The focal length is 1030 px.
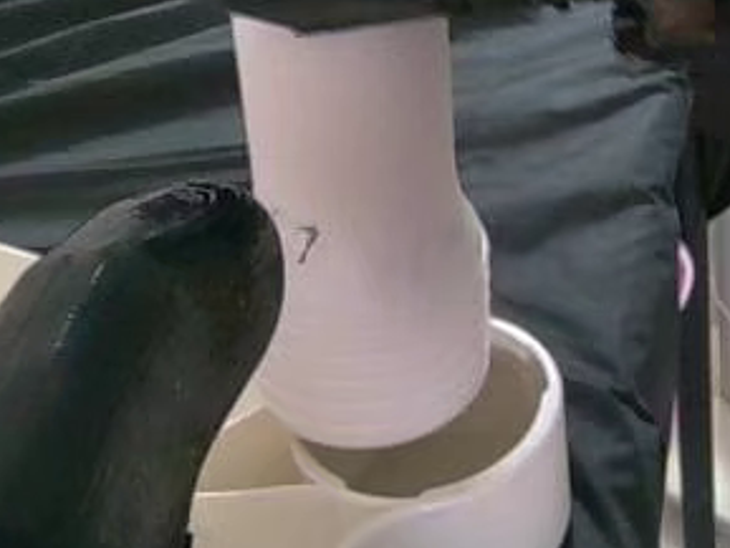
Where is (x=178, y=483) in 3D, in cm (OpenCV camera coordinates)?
(-1.4, 1.6, 8.0)

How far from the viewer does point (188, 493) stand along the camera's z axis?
84mm

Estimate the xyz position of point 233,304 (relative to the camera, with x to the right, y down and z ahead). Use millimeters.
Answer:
(-11, 3, 91)

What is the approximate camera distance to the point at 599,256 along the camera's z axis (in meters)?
0.338

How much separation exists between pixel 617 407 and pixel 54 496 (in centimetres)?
22.9

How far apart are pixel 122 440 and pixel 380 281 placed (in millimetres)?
126

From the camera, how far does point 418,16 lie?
0.141 meters

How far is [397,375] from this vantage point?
0.205m

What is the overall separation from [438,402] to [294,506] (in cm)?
3.6

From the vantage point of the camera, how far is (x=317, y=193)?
0.181 m

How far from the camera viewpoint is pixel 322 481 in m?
0.219

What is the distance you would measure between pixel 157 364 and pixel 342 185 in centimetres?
10.6

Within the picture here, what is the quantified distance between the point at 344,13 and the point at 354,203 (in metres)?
0.048

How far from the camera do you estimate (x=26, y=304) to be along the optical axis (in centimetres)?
7.4

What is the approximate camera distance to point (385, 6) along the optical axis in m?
0.136

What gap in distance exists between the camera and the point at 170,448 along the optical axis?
7.8cm

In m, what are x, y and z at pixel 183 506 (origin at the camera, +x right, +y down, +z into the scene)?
(-0.014, 0.018, 0.082)
